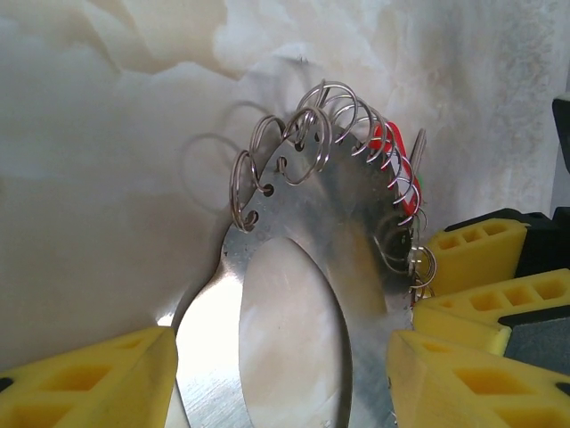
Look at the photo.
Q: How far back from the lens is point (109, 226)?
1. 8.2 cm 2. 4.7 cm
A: 1
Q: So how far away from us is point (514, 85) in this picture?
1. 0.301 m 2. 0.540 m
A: 1
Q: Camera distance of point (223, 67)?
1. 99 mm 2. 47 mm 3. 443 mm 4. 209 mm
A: 1
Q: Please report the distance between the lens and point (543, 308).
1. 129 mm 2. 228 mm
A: 1
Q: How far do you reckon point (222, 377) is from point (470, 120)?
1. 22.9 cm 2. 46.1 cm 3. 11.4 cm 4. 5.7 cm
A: 1
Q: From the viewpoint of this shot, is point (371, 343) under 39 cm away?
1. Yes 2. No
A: 1
